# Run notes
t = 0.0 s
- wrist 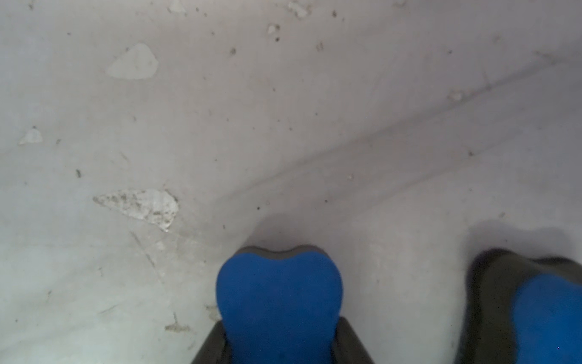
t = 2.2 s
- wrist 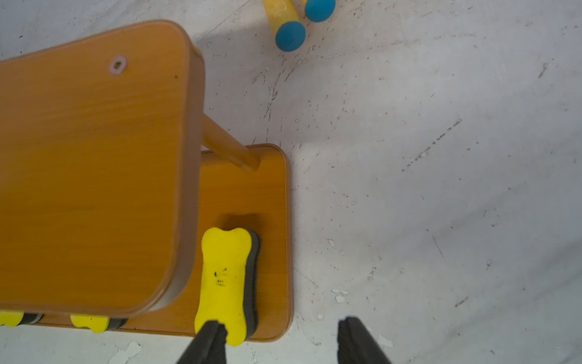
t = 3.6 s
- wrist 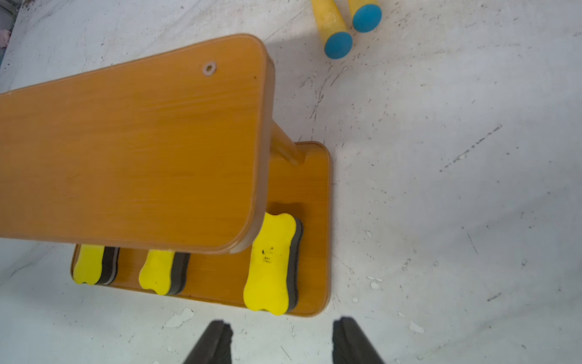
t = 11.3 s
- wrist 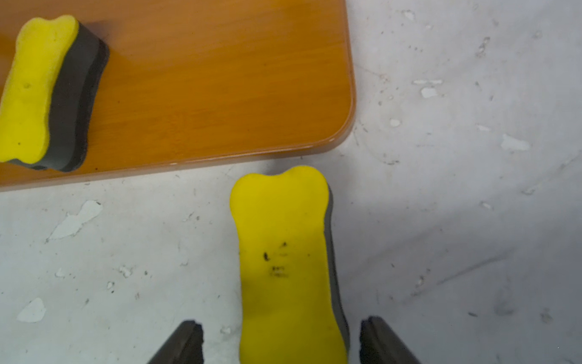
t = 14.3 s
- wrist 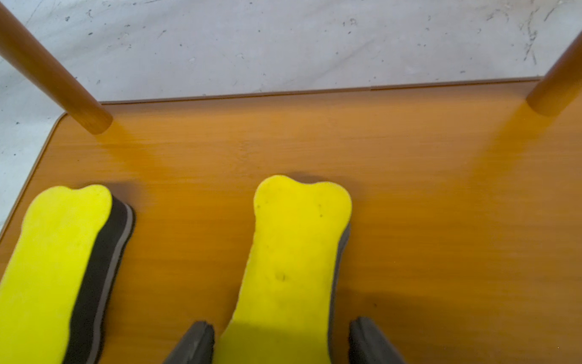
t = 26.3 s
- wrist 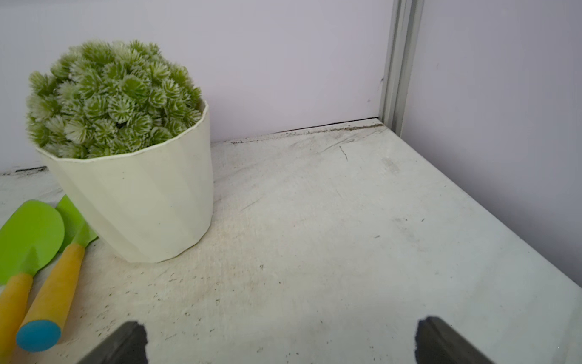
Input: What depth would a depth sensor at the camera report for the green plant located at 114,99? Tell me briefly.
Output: Looks like 8.1in.
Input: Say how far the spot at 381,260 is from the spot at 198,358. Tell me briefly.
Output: approx 7.0in
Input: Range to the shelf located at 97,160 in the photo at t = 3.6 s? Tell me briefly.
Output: 5.9in, roughly.
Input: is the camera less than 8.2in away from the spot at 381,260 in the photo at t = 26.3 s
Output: Nope
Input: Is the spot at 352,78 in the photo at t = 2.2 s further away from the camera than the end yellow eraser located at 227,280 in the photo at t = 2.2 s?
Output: Yep
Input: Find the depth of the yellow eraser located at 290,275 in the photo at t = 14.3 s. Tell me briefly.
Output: That's 3.9in.
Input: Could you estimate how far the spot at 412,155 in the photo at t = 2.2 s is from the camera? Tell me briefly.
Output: That's 8.5in.
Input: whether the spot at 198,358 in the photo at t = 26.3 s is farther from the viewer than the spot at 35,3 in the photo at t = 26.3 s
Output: Nope
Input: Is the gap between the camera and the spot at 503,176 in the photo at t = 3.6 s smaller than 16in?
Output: Yep
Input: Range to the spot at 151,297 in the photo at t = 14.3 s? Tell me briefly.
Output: Somewhere near 4.7in.
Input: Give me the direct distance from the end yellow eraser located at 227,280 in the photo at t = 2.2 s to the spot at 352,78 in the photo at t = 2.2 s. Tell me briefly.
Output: My estimate is 7.0in.
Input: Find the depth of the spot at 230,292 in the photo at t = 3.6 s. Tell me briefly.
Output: Approximately 10.0in.
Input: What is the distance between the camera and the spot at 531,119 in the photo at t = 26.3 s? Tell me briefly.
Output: Maybe 12.1in.
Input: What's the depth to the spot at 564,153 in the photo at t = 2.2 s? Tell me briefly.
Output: I'd estimate 7.7in.
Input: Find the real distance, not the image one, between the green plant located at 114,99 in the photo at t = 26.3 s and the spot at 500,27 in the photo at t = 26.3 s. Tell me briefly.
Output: Around 15.4in.
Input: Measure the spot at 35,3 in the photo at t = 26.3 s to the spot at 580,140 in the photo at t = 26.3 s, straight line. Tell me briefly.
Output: Just about 23.2in.
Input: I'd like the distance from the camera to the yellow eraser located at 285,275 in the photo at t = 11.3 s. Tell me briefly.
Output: About 4.0in.
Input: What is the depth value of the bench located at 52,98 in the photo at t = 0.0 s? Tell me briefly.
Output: Somewhere near 3.8in.
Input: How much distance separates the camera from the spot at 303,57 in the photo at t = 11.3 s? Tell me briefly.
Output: It's about 5.0in away.
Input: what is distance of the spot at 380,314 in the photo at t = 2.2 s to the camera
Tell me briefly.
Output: Somewhere near 7.9in.
